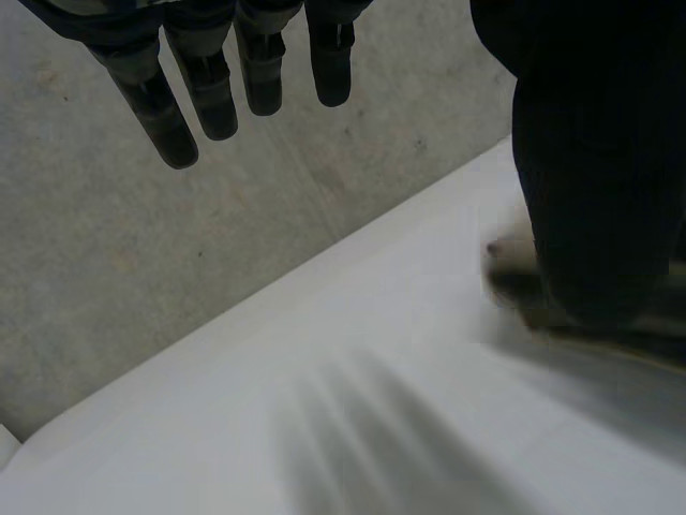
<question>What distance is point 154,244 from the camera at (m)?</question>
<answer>Depth: 0.630 m.</answer>
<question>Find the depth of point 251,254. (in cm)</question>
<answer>I'd say 67.8 cm.</answer>
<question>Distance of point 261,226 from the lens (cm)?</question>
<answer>About 67.7 cm.</answer>
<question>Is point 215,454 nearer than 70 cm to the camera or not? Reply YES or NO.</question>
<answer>YES</answer>
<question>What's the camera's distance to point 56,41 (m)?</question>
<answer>Roughly 0.552 m.</answer>
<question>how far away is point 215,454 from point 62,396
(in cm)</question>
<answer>Straight line: 39.5 cm.</answer>
